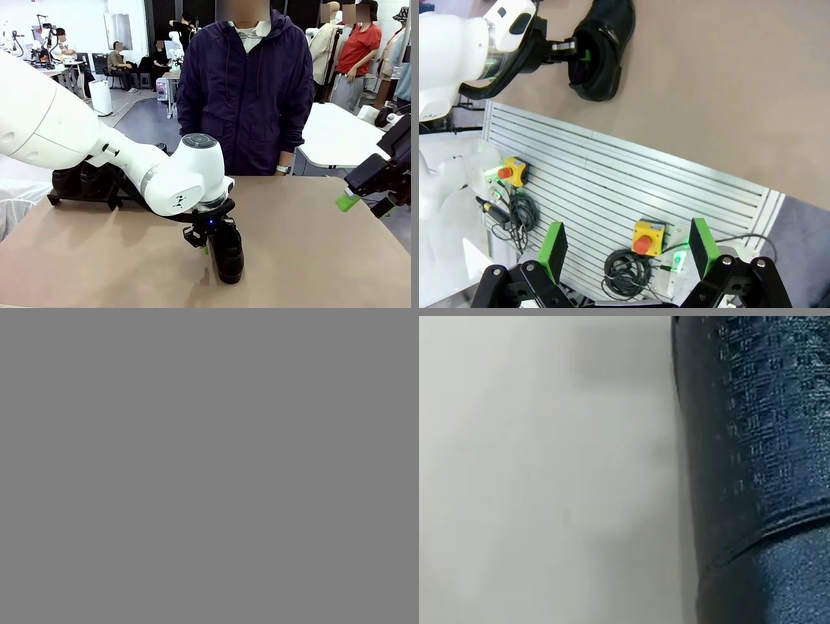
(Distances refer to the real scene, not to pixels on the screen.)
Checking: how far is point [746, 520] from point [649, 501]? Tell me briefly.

About 2.6 inches, straight-line.

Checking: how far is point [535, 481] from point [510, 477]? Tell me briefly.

About 0.3 inches, straight-line.

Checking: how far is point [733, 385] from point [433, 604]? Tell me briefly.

About 4.8 inches, straight-line.

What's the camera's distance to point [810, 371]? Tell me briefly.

Maybe 4.4 inches.

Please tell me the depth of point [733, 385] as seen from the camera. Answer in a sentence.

It's 4.7 inches away.

